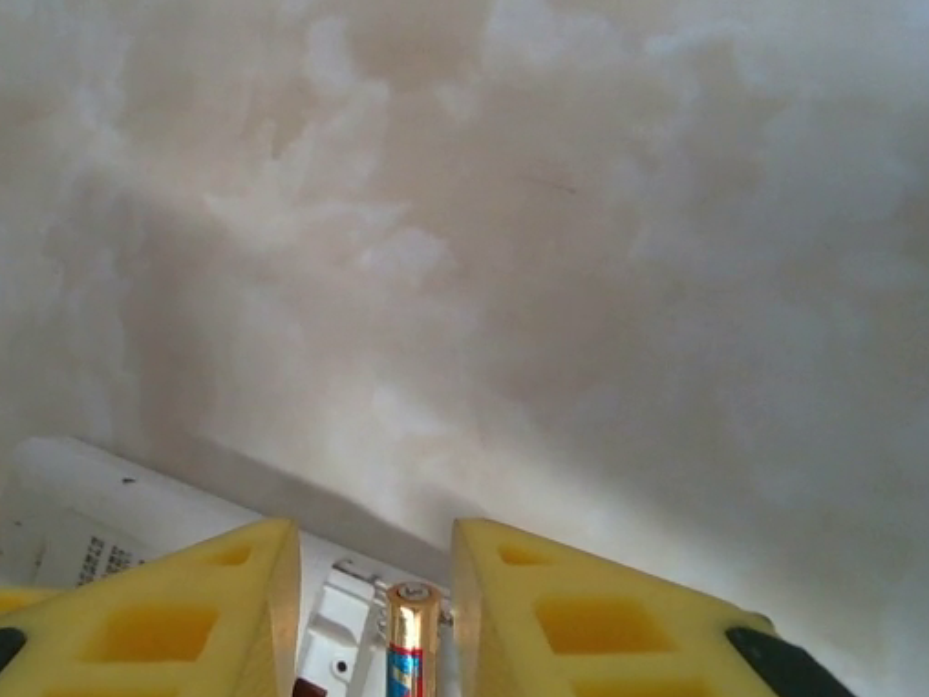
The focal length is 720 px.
(1) In the gripper's frame of reference, is the battery up or down from the jaws' axis, and how much?
A) 3.8 cm down B) 3.8 cm up
Solution: A
(2) how far left-right is the battery relative to the hand
Solution: 0.7 cm right
(3) Depth of the battery from the viewer?
A) 6.6 cm B) 13.2 cm
Solution: B
